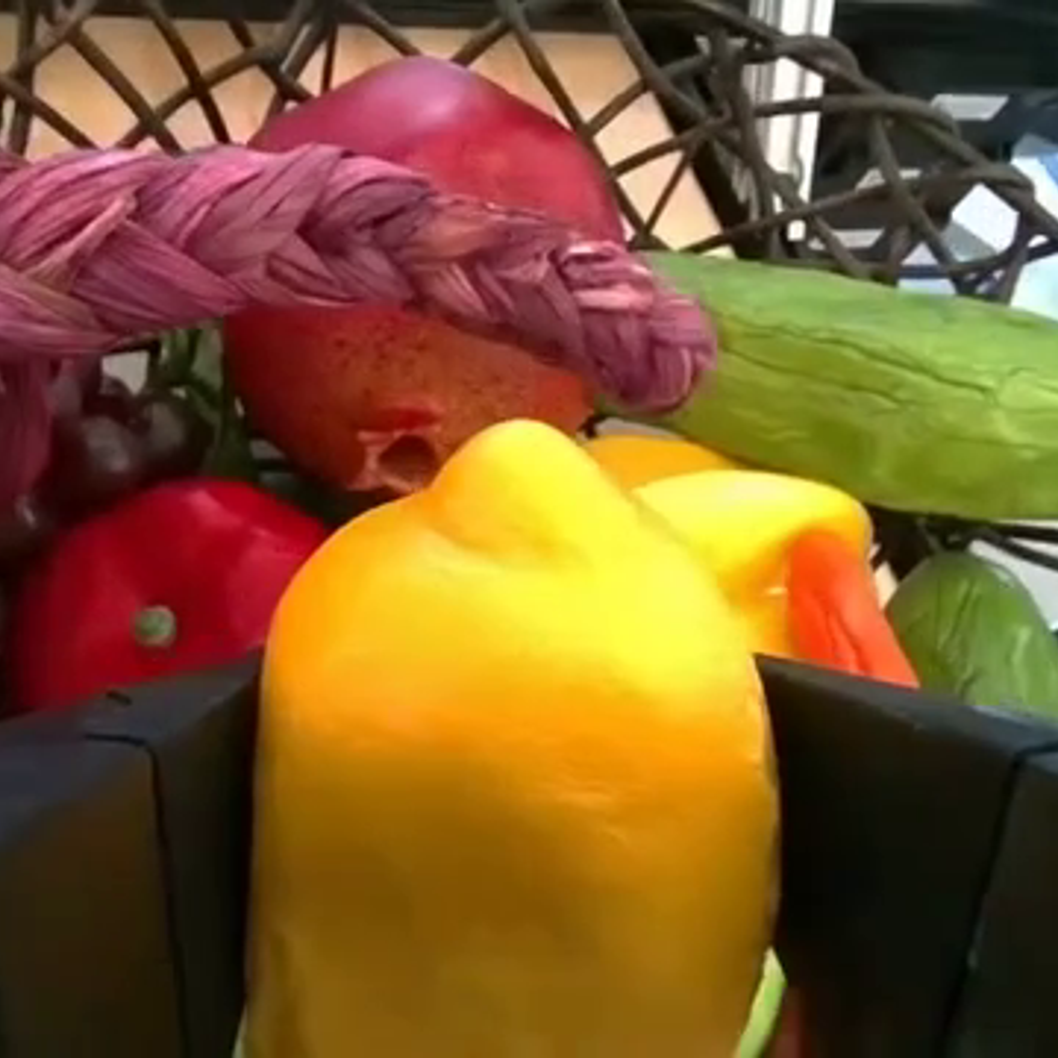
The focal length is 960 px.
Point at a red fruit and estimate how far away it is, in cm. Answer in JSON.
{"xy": [348, 371], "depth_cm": 16.3}
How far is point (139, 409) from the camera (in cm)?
16.5
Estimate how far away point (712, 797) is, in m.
0.08
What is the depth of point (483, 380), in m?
0.17
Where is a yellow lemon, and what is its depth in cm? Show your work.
Location: (501, 739)
Edge pixels: (259, 731), (775, 760)
Size in the image = sqrt((775 - 259)**2 + (760 - 731)**2) = 517 px
True size ~ 4.7 cm
Distance = focal length * true size / size in the image = 960 * 4.7 / 517 = 8.7 cm
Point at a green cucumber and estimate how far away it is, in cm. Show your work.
Location: (941, 386)
Edge pixels: (925, 513), (963, 299)
Size in the image = sqrt((963 - 925)**2 + (513 - 299)**2) = 217 px
True size ~ 4.3 cm
Distance = focal length * true size / size in the image = 960 * 4.3 / 217 = 19.0 cm
